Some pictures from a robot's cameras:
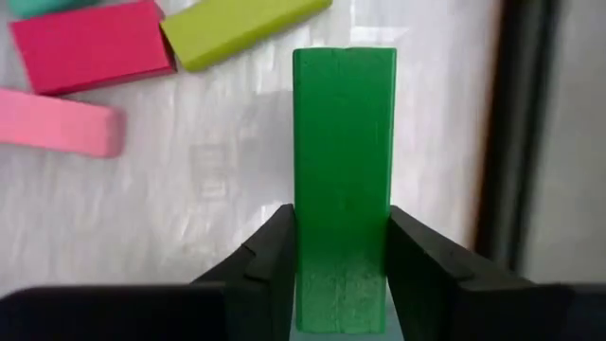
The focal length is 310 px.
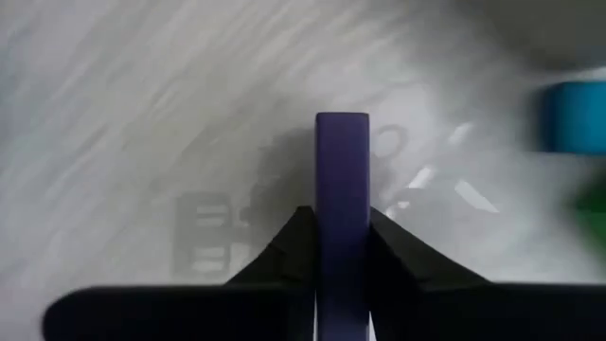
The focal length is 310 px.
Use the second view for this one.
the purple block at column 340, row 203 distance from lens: 9 centimetres.
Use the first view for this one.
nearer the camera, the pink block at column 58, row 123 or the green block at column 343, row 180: The green block.
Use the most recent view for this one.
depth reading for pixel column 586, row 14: 11 centimetres.
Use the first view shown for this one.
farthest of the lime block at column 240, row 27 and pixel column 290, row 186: Pixel column 290, row 186.
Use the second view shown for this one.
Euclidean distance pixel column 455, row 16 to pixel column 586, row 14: 4 centimetres.
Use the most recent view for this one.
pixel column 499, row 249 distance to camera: 12 centimetres.
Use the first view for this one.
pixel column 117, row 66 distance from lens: 14 centimetres.
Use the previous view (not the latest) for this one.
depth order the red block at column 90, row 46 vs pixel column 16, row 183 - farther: Pixel column 16, row 183.
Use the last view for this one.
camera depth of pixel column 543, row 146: 12 centimetres.
